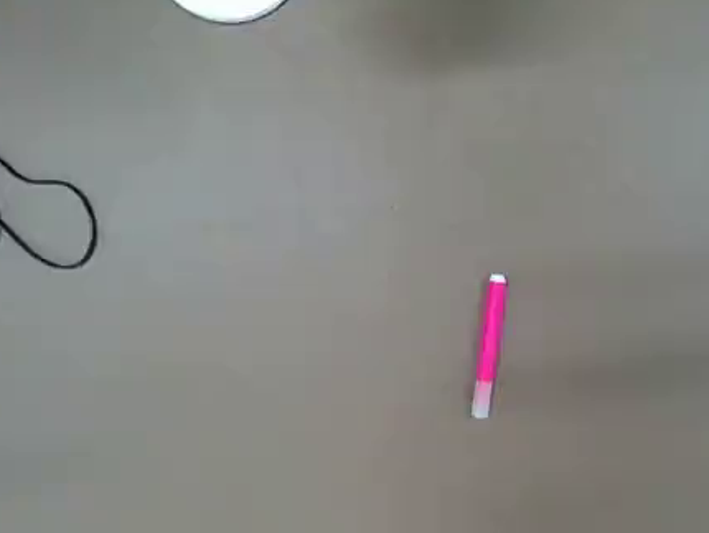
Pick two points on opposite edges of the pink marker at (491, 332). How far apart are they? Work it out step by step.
Physical span: about 13.1 cm
Edges: (481, 418), (498, 274)
Span in pixels = sqrt((498 - 481)^2 + (418 - 274)^2) = 145 px
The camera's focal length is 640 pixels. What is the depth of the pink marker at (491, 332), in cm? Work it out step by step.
Depth = focal length * physical span / span in pixels = 640 * 13.1 / 145 = 57.8 cm
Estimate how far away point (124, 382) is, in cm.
59.1
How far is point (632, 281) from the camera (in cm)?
57.7
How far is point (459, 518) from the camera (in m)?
0.62
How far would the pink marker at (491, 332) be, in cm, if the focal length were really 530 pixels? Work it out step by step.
Depth = focal length * physical span / span in pixels = 530 * 13.1 / 145 = 47.9 cm
